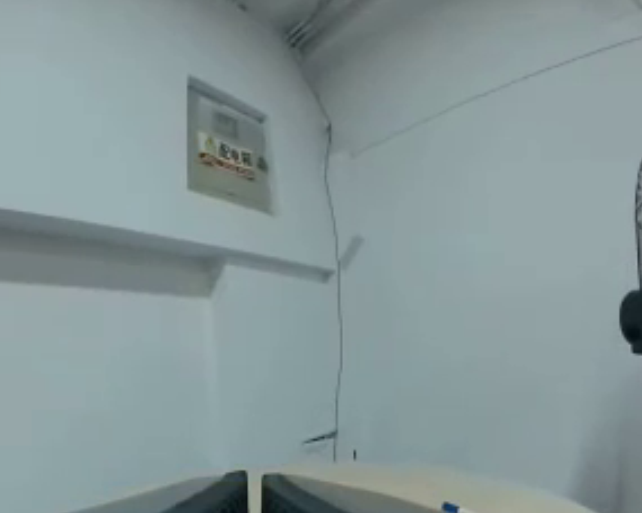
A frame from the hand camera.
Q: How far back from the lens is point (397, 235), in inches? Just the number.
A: 69.6
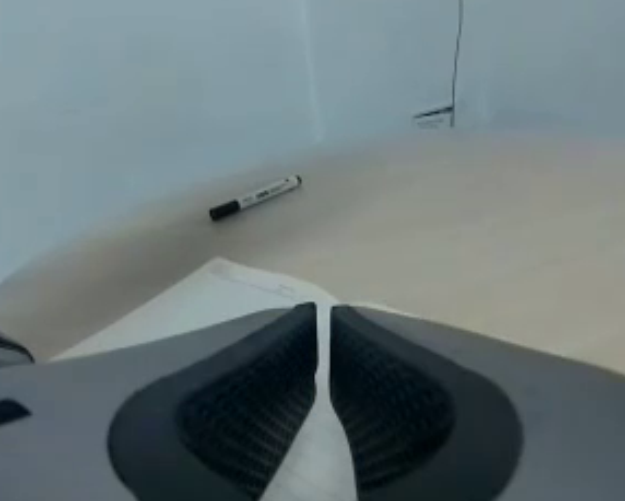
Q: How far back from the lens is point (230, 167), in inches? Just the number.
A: 38.3
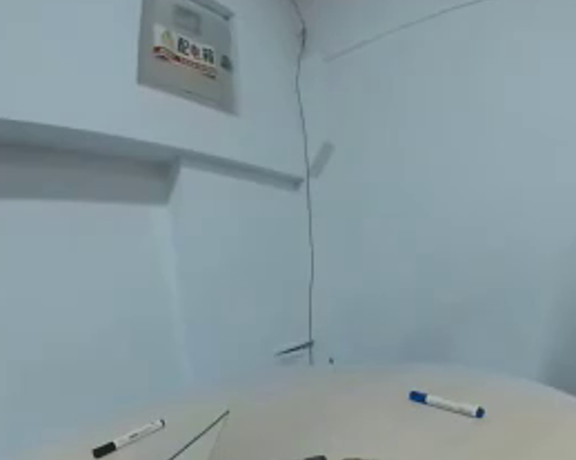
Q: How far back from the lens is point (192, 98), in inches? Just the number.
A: 51.8
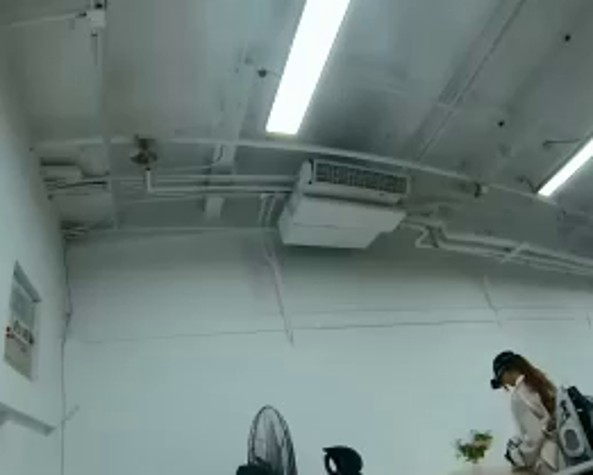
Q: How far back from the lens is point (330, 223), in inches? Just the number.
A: 121.2
